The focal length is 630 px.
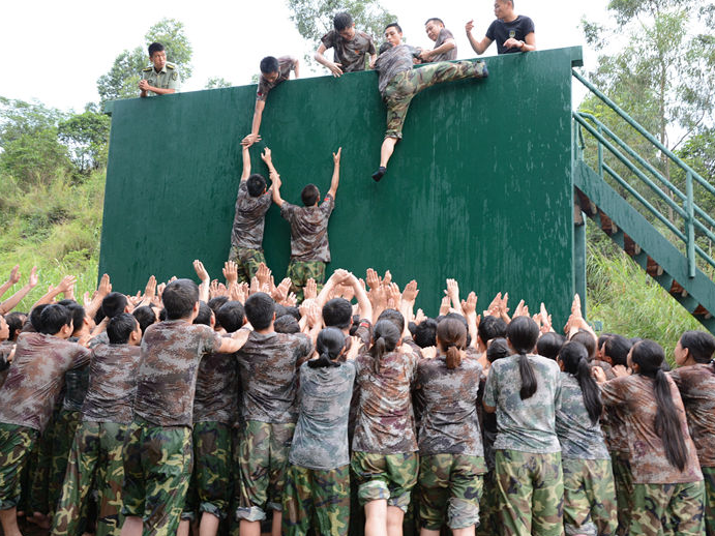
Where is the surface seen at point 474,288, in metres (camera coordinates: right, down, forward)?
(1.50, 0.26, 8.06)

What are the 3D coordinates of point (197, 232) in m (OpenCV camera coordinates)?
(-2.45, -0.55, 9.47)

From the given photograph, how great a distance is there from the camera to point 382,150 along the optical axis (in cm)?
827

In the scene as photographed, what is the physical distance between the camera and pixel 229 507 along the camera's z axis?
4.46 meters

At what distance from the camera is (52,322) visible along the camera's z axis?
459cm

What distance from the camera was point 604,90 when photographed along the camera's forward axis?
24.9 meters

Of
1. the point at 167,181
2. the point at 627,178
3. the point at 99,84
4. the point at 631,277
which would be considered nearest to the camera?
the point at 167,181

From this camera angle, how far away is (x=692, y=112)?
81.6ft

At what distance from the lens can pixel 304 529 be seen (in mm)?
3913

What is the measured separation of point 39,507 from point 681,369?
5080mm

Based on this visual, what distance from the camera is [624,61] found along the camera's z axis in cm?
2463

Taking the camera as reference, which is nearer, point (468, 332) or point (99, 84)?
point (468, 332)

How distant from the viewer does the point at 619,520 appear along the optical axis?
4.61m

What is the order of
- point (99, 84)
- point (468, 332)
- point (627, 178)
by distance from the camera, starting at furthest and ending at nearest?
point (99, 84) > point (627, 178) > point (468, 332)

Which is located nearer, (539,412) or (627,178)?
(539,412)

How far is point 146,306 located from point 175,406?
50.7 inches

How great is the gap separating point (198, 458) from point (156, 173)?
21.7 feet

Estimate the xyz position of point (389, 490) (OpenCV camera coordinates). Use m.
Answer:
(0.20, 1.41, 3.97)

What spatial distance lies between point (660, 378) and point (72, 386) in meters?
4.29

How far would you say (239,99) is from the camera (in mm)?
9407

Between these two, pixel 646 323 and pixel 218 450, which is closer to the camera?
pixel 218 450

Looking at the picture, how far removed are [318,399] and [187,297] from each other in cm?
106

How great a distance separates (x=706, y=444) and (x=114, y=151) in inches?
365
